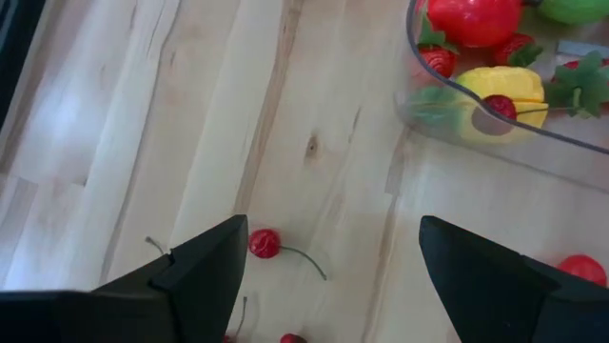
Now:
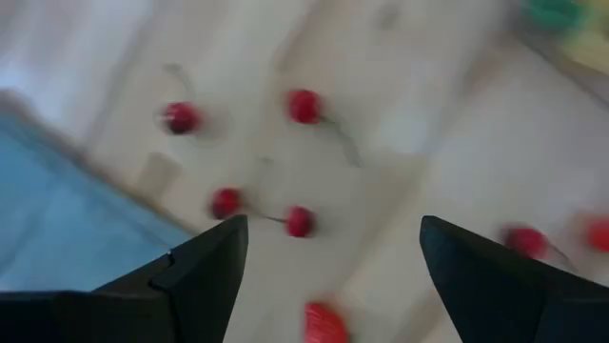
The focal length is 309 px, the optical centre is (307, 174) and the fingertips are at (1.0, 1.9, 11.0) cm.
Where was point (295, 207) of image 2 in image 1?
[285, 335]
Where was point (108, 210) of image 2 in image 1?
out of view
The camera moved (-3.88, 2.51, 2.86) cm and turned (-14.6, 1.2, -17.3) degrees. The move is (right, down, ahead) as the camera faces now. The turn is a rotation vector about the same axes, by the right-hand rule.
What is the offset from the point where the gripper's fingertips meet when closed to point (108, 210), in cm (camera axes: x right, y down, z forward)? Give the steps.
Match in image 1: out of view, so can't triangulate
Depth by eye ≈ 22.3 cm
Right of the camera = (x − centre x) × depth / focal length = (108 − 307) × 22.3 / 309 = -14.4 cm
Down from the camera = (y − centre y) × depth / focal length = (210 − 174) × 22.3 / 309 = 2.6 cm
From the fingertips = (right, down, depth) − fingertips = (-14.4, 2.6, 22.3) − (1.0, 1.9, 11.0) = (-15.4, 0.7, 11.3) cm
Between the fingers? no
